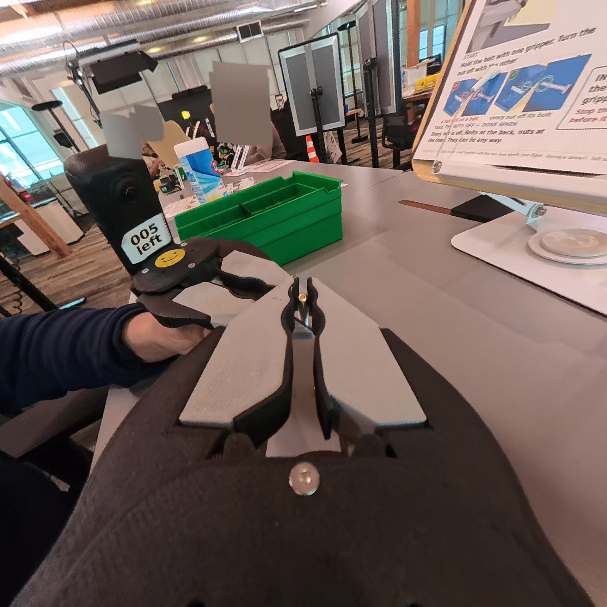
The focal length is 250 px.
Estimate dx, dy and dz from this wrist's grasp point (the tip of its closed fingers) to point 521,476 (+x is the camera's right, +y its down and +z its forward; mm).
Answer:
(137, 123, 7)

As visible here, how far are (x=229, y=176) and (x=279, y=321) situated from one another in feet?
5.222

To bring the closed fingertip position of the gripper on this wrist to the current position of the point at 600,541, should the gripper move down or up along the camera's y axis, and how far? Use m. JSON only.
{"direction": "down", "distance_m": 0.138}

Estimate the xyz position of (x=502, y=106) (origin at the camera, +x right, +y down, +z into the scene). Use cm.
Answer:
(19.0, -18.8, 24.4)

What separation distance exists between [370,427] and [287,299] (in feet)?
0.206

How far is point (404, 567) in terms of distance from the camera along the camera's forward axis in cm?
3.9

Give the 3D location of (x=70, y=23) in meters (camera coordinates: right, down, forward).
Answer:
(-3.690, -4.437, 4.036)

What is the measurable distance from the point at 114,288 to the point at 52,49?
5.106m

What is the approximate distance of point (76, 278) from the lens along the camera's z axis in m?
3.143

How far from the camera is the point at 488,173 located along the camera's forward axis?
236 millimetres

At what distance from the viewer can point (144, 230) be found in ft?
0.659

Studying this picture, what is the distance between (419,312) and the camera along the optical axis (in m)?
0.287

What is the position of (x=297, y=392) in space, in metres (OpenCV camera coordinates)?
(-0.005, 0.086, 0.246)

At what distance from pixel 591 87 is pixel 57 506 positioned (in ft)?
2.062

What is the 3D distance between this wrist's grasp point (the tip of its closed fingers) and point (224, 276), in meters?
0.071

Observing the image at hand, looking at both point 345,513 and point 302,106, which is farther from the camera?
point 302,106

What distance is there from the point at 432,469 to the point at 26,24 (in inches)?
281.91

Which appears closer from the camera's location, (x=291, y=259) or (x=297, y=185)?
(x=291, y=259)

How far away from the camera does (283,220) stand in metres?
0.404

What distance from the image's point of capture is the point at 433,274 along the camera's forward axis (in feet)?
1.092

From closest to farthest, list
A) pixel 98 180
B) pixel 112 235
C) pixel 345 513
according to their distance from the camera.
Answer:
pixel 345 513 < pixel 98 180 < pixel 112 235

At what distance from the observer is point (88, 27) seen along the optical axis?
4161 millimetres

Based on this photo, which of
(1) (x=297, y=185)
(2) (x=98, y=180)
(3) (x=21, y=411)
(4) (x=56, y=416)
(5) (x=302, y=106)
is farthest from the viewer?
(5) (x=302, y=106)

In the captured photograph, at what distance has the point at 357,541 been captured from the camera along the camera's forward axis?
4.2cm

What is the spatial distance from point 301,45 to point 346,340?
140.6 cm

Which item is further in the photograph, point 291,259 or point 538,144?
point 291,259

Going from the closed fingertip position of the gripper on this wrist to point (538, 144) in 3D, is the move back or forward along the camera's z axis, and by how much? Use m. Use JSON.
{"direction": "forward", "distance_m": 0.062}
